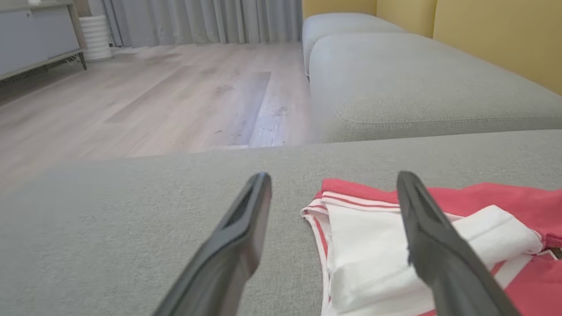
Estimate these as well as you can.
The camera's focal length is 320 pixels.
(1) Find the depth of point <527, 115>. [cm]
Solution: Somewhere near 56.4 cm.
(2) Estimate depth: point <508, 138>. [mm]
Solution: 399 mm from the camera.
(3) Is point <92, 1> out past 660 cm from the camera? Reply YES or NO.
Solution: NO
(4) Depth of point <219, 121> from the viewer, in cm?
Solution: 155.1 cm or so.
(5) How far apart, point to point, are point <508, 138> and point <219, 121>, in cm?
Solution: Approximately 130.1 cm.
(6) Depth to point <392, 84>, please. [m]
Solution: 0.688 m from the camera.
